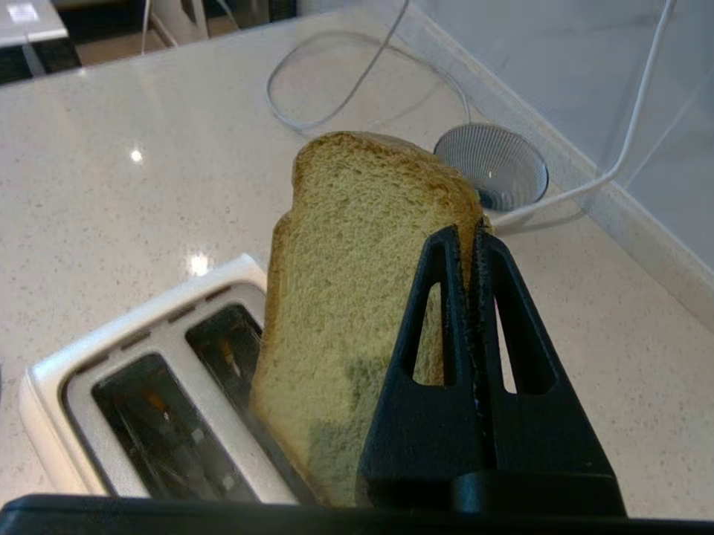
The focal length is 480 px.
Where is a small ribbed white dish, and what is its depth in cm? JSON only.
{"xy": [491, 165], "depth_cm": 50.3}
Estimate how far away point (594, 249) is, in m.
0.513
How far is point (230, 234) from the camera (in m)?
0.438
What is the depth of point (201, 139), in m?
0.495
